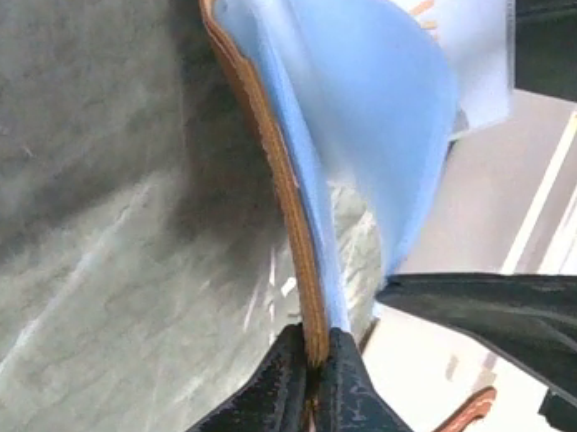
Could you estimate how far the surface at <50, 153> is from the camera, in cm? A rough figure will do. 15 centimeters
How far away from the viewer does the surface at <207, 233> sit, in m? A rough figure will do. 0.20 meters
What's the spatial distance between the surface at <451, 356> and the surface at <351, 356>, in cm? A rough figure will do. 17 centimeters
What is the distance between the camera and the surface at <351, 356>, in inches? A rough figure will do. 5 inches
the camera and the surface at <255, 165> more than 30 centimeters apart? Nope
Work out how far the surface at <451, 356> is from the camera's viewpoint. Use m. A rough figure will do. 0.28 meters
